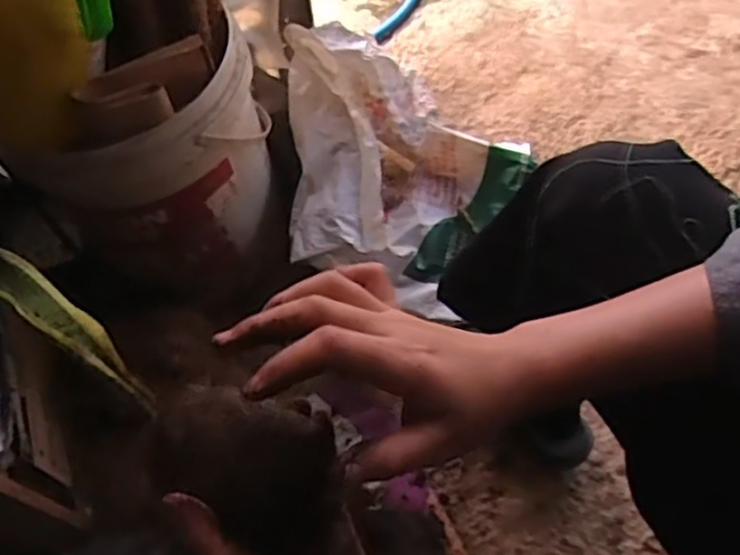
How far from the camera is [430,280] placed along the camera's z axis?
1017 millimetres

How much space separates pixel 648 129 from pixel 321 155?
570 mm

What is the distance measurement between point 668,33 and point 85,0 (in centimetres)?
102.7

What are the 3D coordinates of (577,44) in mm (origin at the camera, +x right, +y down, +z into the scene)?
(375, -421, 1273)

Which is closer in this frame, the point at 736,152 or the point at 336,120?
the point at 336,120

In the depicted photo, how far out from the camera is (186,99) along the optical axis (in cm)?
73.6

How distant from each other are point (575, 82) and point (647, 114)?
132mm

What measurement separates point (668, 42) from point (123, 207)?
3.221 feet

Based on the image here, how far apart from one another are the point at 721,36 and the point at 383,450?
124.9 centimetres

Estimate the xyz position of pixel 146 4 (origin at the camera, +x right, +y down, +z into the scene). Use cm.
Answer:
(-23.1, -28.2, 73.6)

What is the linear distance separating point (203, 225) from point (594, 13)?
86.6 centimetres

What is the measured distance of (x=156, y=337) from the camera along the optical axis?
0.878 meters

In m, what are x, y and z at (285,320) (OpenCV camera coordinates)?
(-0.038, 0.019, 0.317)

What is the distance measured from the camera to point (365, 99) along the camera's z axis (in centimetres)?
102.3

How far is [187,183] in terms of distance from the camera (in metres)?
0.825

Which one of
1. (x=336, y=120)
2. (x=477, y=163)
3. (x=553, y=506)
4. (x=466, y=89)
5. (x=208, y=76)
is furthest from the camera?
(x=466, y=89)

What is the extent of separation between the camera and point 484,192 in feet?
3.472

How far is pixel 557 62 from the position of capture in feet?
4.094

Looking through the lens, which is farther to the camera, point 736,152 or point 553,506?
point 736,152

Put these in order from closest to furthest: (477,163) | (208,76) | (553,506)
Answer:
(208,76), (553,506), (477,163)

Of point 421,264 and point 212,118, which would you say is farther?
point 421,264

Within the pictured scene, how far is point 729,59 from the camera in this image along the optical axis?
1230 millimetres

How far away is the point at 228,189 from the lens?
2.847 ft
